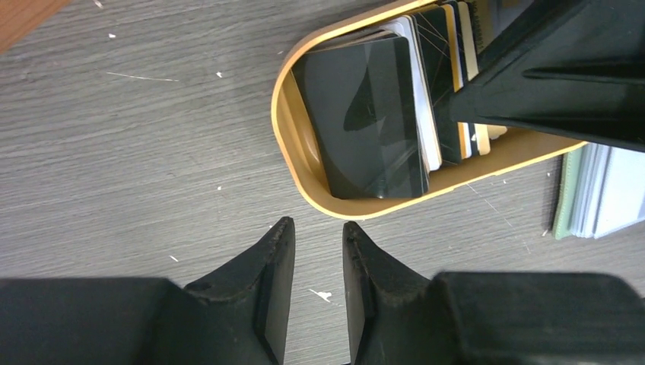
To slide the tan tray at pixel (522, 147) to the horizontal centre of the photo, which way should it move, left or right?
Left.
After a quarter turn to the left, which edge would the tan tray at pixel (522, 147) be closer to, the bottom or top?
Top.
